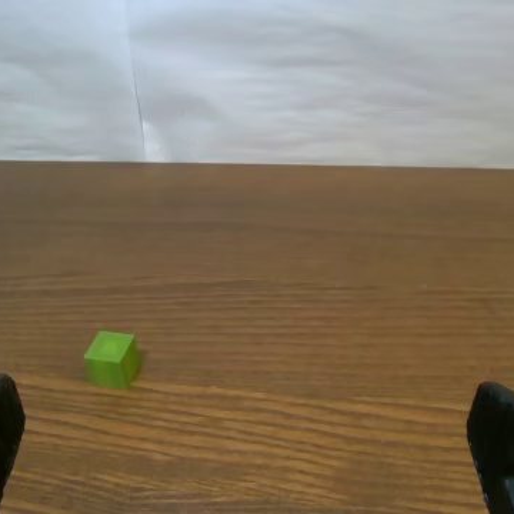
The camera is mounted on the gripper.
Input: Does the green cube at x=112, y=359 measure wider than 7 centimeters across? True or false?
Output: False.
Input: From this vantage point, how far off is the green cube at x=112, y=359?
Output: 31.3 centimeters.
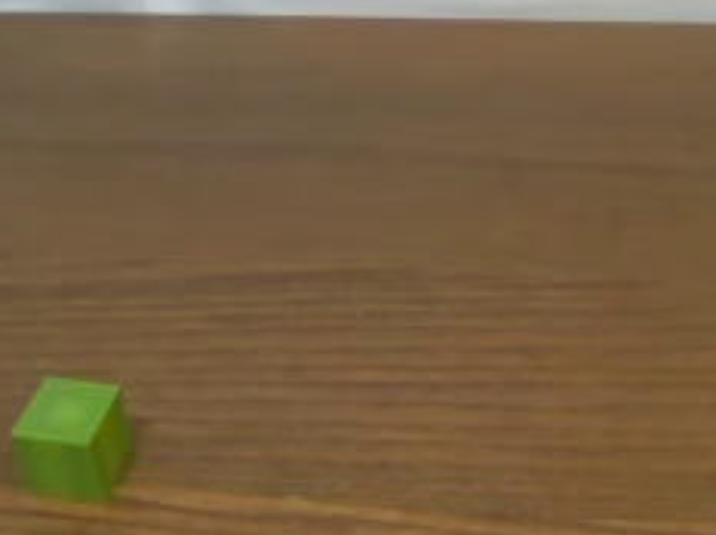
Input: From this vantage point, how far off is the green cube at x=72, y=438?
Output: 31.3 centimeters.
